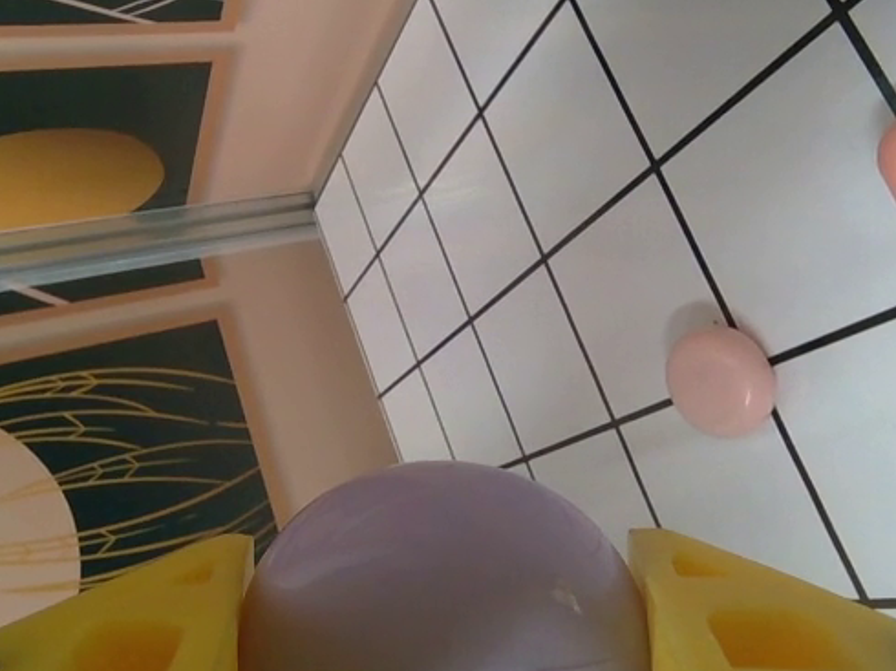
(1) In the camera view, which way is the rounded shell at pixel [447, 626] from the pale pink rounded case at pixel [719, 379]: left or right?
A: right
B: left
Solution: B
(2) Is the pale pink rounded case at pixel [719, 379] too big across to fit between gripper fingers set to 7 cm?
A: No
B: Yes
Solution: A
(3) Camera-relative depth: does the rounded shell at pixel [447, 626] move closer or farther to get to the pale pink rounded case at pixel [719, 379]?
A: closer
B: farther
Solution: B
